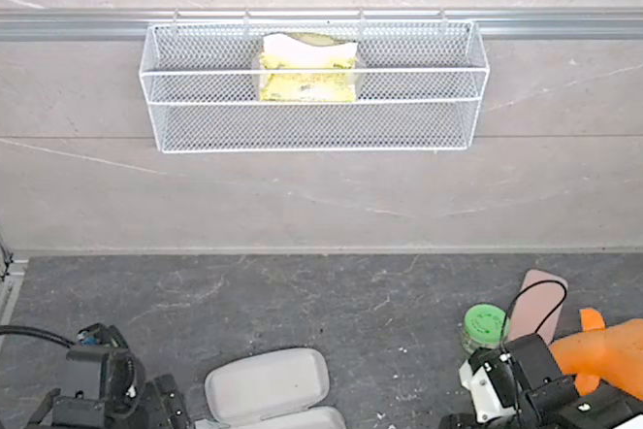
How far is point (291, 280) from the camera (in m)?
1.200
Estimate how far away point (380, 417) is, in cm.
102.8
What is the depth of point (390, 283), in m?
1.194
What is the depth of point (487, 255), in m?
1.237
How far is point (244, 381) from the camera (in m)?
1.024
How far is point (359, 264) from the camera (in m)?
1.221
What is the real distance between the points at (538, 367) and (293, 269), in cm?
60.8
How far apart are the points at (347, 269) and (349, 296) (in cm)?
6.2
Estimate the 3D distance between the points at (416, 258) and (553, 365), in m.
0.575
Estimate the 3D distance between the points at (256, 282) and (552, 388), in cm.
62.7
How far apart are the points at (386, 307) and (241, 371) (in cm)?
28.2
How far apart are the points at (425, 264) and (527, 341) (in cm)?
55.1
